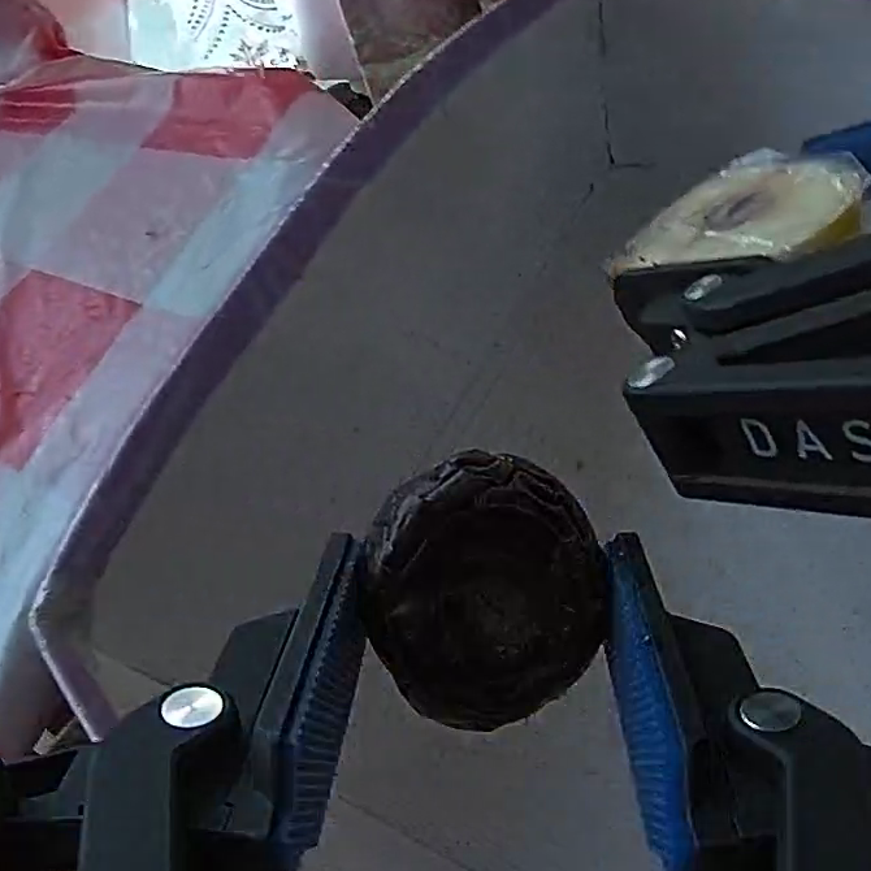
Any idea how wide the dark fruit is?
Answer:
3.6cm.
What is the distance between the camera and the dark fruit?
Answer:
10.6cm.
